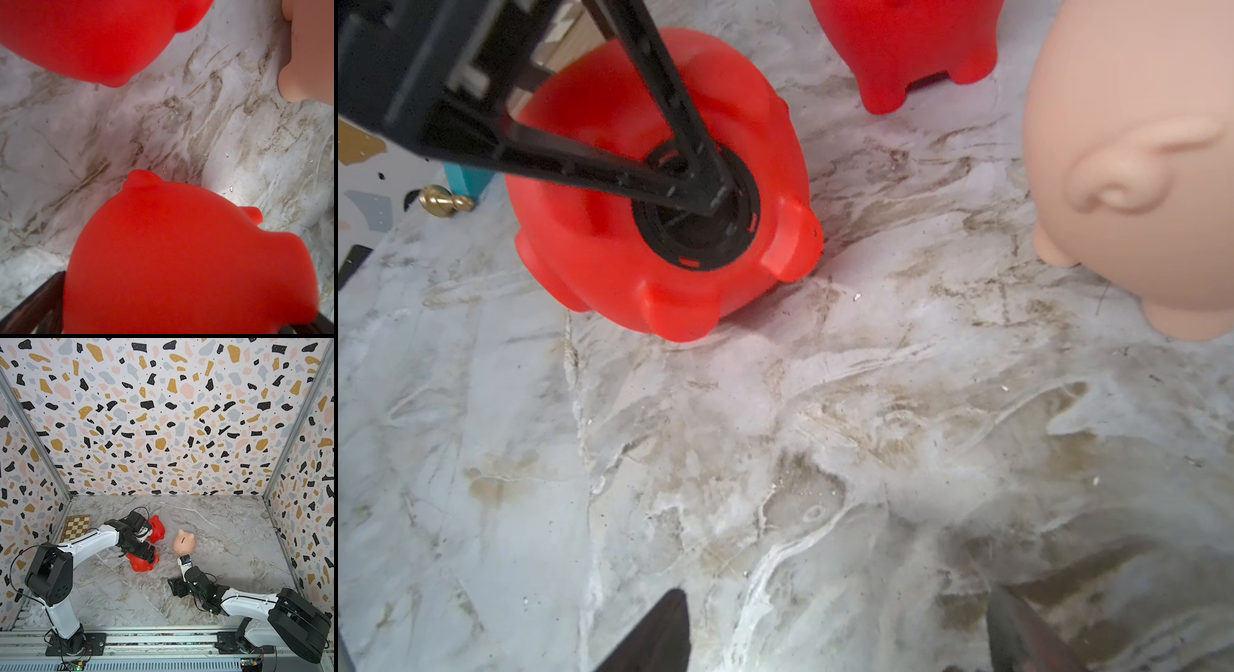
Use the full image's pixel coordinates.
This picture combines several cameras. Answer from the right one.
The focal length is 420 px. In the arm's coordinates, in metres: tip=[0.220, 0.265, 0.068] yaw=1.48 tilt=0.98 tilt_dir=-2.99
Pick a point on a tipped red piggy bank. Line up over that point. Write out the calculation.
Tipped red piggy bank: pixel (612, 271)
Spot straight below the gripper: (896, 608)
Offset right in the image ≈ -0.079 m
Offset up in the image ≈ 0.097 m
Image right, in the arm's axes = (cos(yaw), sin(yaw)) = (cos(1.48), sin(1.48)) = (0.091, 0.996)
Image up, in the arm's axes = (-sin(yaw), cos(yaw)) = (-0.996, 0.091)
Move = offset right × image right + offset up × image up = -0.079 × (0.091, 0.996) + 0.097 × (-0.996, 0.091) = (-0.104, -0.070) m
Target = tip + move = (0.220, 0.265) + (-0.104, -0.070) = (0.116, 0.195) m
Distance to move = √((-0.104)² + (-0.070)²) = 0.125 m
Already lined up (within 0.02 m)? 0.125 ≥ 0.02, so no
